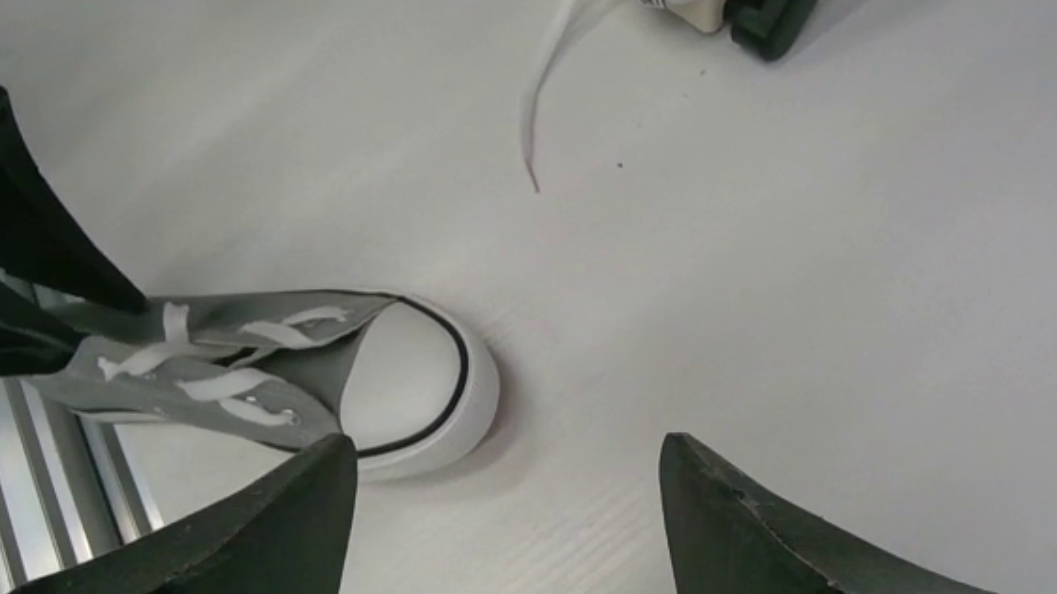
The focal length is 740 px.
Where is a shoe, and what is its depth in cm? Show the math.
Position in the image: (281, 369)
Opposite edges: (253, 441), (286, 294)
Size in the image = √((286 − 253)² + (441 − 294)²) = 151 px
True size ≈ 7.0 cm
Depth = focal length × true size / size in the image = 740 × 7.0 / 151 = 34.3 cm
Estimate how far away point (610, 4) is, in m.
0.398
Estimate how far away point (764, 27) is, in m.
0.341
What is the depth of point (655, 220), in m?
0.349
